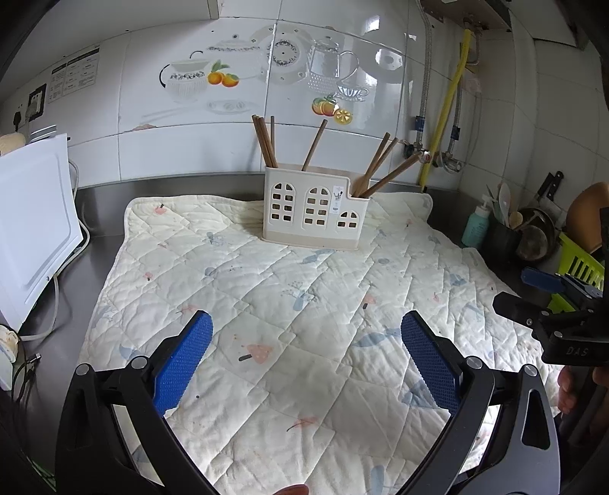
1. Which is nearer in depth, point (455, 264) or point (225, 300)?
point (225, 300)
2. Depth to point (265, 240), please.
45.1 cm
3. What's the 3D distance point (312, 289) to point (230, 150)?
32.8 cm
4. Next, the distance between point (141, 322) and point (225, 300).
12.1 cm
